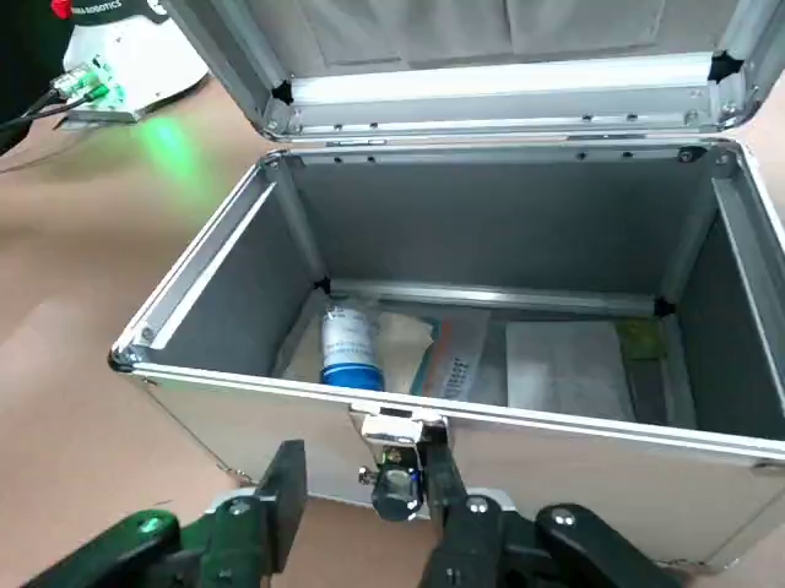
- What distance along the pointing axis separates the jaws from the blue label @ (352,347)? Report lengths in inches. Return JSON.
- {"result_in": 4.4}
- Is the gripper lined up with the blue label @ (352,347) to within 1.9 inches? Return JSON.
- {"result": true}
